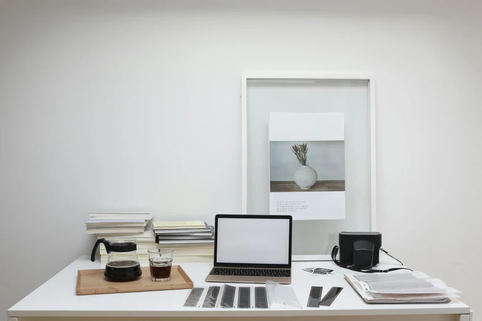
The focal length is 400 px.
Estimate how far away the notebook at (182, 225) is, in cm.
186.1
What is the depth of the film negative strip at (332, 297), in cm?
141.0
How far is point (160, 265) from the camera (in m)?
1.520
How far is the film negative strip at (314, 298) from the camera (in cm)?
140.3
